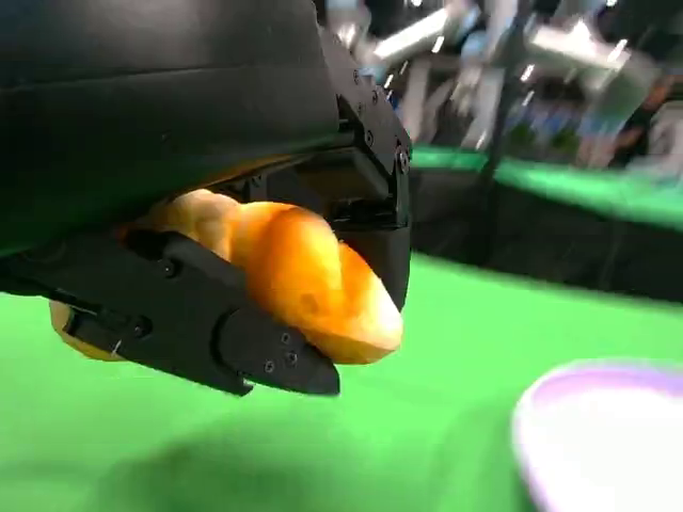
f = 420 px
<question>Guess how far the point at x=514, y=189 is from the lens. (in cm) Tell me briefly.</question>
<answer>The camera depth at the point at x=514, y=189 is 74.5 cm.</answer>
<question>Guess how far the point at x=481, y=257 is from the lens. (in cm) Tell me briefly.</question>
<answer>The camera depth at the point at x=481, y=257 is 78.0 cm.</answer>
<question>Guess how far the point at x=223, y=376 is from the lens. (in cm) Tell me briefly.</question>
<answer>The camera depth at the point at x=223, y=376 is 10.0 cm.</answer>
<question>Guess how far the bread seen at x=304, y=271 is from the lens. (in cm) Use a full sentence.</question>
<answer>The camera depth at the bread seen at x=304, y=271 is 11.7 cm.</answer>
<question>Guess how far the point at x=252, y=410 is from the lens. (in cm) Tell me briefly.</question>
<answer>The camera depth at the point at x=252, y=410 is 21.8 cm.</answer>
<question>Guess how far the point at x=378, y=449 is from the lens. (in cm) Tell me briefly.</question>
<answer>The camera depth at the point at x=378, y=449 is 19.9 cm.</answer>
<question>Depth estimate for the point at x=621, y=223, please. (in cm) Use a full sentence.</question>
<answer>From the viewpoint of this photo, the point at x=621, y=223 is 68.9 cm away.</answer>
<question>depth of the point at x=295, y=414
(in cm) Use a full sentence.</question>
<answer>From the lens, the point at x=295, y=414 is about 21.8 cm away.</answer>
